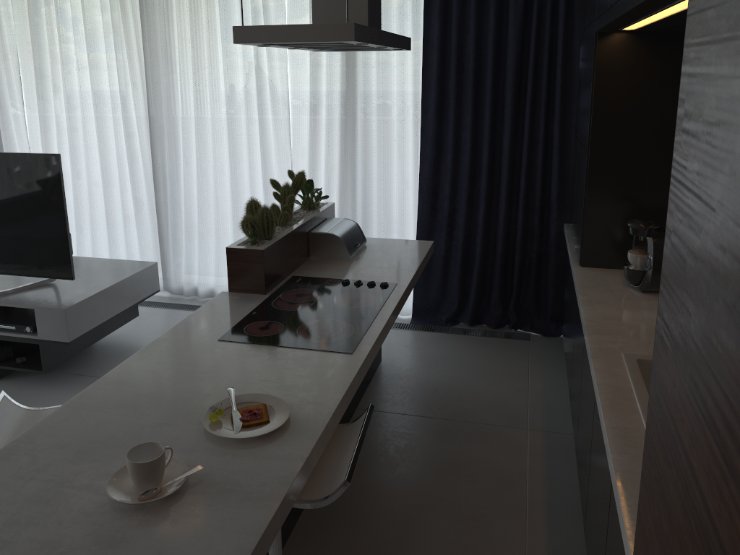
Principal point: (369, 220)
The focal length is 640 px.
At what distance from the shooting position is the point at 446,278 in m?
4.37

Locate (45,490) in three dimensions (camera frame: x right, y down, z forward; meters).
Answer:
(-0.75, 0.63, 1.48)

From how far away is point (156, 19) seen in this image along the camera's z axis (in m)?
4.52

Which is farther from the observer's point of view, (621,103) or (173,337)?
(621,103)

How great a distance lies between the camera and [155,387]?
1961 mm

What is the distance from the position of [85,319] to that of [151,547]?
247 cm

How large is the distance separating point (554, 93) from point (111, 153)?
129 inches

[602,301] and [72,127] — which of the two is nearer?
[602,301]

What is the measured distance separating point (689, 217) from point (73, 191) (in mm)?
5168

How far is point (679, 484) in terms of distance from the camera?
483mm

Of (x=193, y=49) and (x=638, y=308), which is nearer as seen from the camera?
(x=638, y=308)

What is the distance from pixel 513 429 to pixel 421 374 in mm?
708

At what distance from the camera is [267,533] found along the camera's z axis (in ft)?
4.45

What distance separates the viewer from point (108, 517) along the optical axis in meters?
1.39

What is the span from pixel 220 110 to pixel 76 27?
4.15ft

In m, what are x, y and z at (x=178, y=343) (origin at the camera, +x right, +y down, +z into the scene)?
(-0.68, 0.44, 2.28)

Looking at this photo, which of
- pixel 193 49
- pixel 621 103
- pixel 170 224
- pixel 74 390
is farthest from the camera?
pixel 170 224

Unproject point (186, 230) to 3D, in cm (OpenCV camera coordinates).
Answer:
(-138, 8, 480)

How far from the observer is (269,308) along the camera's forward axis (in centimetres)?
261

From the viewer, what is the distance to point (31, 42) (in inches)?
187

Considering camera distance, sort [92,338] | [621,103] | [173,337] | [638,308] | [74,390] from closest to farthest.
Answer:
[173,337], [638,308], [621,103], [74,390], [92,338]

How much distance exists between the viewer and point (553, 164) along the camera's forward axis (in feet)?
13.2

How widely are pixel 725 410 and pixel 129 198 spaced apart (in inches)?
197
